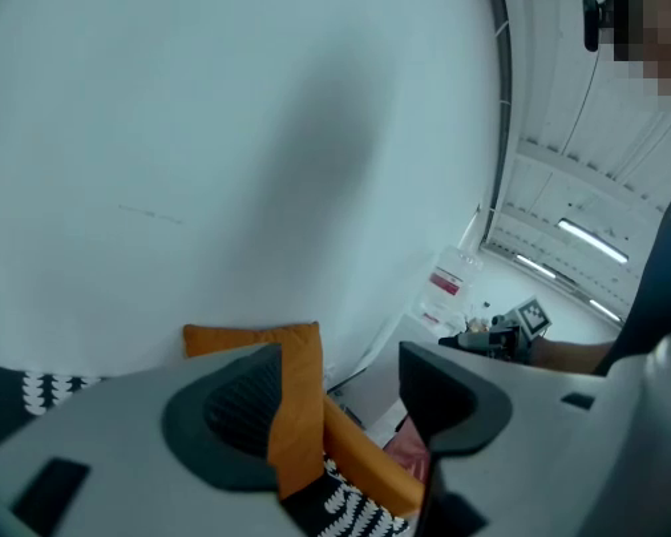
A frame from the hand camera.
Operator: Please tell me the depth of pixel (261, 130) as seen from the camera. In m, please. Digits only.
Robot: 0.269
Operator: From the camera, how far is pixel (277, 317)? In m, please. Digits only.
Robot: 0.534
Operator: Give the depth of pixel (226, 109) relative to the camera. In m, please. Digits only.
Robot: 0.218
